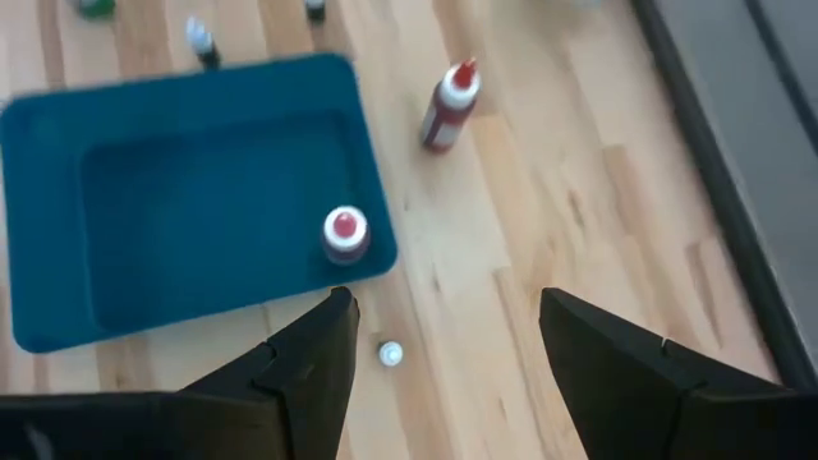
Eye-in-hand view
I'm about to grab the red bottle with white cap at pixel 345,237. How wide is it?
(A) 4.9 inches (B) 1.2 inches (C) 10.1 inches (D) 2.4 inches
(B) 1.2 inches
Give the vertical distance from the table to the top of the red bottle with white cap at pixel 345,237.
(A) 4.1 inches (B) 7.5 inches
(A) 4.1 inches
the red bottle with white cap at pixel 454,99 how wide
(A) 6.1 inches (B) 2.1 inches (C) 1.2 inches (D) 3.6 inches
(C) 1.2 inches
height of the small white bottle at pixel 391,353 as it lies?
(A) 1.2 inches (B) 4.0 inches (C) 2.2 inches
(A) 1.2 inches
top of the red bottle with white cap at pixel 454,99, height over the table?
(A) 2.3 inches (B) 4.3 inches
(B) 4.3 inches
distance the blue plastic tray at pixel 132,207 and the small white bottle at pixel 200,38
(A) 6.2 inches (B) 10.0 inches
(A) 6.2 inches
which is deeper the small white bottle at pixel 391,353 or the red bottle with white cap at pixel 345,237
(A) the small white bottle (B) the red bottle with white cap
(A) the small white bottle
